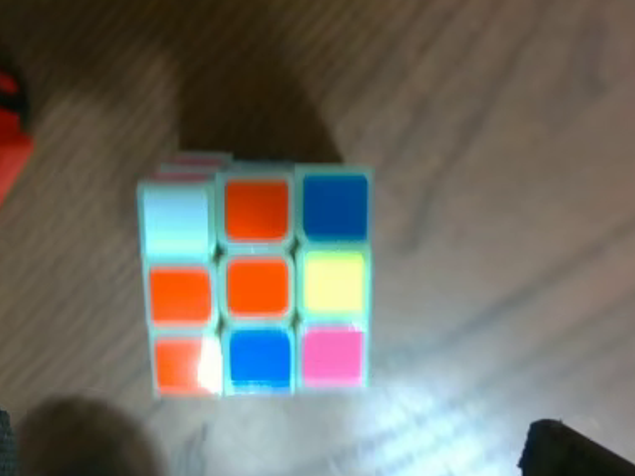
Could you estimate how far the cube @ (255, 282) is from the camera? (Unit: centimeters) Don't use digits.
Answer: thirteen centimetres
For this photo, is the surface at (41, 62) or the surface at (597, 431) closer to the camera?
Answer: the surface at (41, 62)
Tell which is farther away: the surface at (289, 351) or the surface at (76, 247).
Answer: the surface at (76, 247)
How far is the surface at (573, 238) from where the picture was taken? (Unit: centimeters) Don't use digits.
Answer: twenty centimetres
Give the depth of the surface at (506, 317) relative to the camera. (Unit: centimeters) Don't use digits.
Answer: twenty centimetres
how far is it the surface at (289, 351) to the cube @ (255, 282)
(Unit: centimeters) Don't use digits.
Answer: two centimetres
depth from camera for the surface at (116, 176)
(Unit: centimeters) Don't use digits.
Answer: eighteen centimetres
